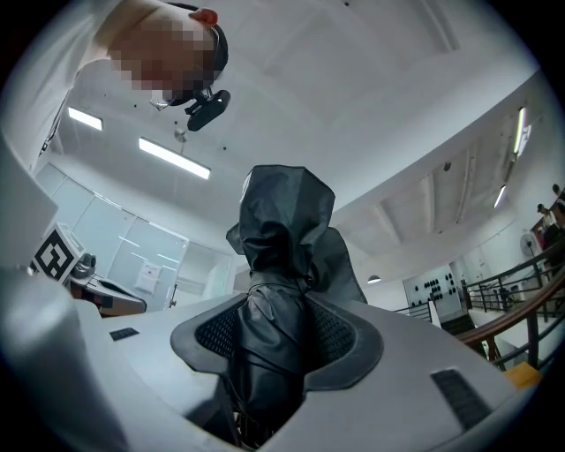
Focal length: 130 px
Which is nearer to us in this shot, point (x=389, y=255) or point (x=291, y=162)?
Point (x=291, y=162)
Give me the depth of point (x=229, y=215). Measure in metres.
2.98 m
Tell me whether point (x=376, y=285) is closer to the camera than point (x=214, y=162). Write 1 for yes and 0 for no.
0
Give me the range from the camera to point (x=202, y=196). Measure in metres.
2.69 m
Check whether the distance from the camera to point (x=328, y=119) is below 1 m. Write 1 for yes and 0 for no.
0
